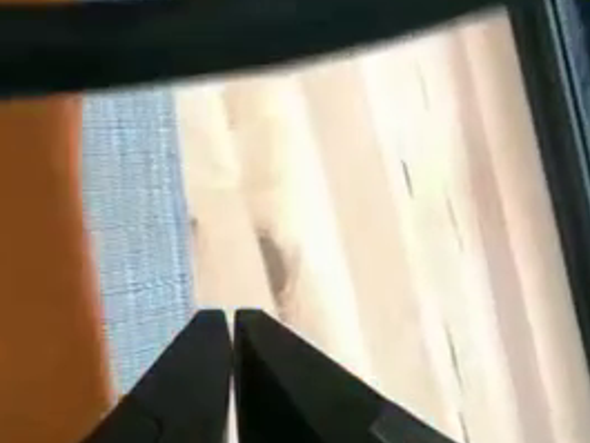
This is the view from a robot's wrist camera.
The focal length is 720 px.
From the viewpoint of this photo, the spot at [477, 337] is 14.9 inches away.
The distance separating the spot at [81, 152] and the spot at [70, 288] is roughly 1.9 inches.
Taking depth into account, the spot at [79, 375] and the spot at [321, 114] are 6.3 inches apart.
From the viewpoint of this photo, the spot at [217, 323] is 3.9 inches away.
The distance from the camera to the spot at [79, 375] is 7.9 inches.
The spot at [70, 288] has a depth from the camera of 7.9 inches.
